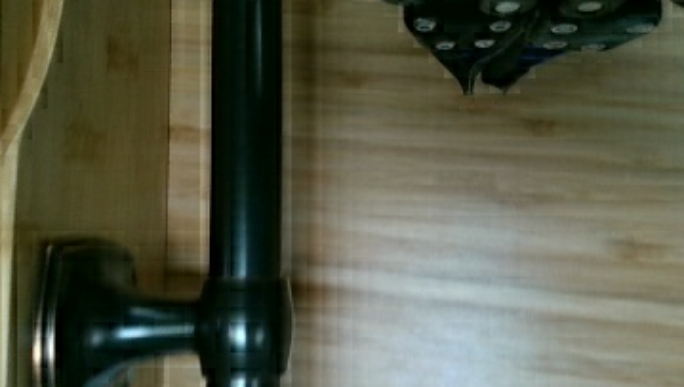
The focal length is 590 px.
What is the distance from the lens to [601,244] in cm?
21.8

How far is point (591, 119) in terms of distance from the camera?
0.734 ft

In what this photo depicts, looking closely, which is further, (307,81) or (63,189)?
(307,81)

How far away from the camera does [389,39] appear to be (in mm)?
239

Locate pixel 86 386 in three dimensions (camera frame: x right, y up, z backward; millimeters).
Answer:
(-71, -53, -167)

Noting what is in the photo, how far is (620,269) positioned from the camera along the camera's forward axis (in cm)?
21.6

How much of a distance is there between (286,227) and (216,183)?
61 millimetres

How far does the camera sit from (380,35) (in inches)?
9.45

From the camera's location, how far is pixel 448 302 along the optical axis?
224 millimetres

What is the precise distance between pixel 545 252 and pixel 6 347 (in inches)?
6.94

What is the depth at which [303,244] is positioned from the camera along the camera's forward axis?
236mm

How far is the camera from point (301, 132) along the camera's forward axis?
24.1 centimetres

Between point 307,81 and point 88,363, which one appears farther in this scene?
point 307,81

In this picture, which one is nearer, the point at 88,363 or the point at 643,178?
the point at 88,363

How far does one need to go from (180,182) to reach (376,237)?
0.085 meters

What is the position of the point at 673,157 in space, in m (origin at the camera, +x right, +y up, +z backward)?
(0.125, 0.014, -0.218)

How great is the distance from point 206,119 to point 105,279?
8.9 centimetres

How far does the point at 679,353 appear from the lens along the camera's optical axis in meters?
0.209

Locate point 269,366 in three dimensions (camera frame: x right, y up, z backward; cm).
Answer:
(-2.1, -5.0, -17.2)

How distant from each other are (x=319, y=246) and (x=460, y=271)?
0.184 feet

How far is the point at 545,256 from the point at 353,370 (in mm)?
86
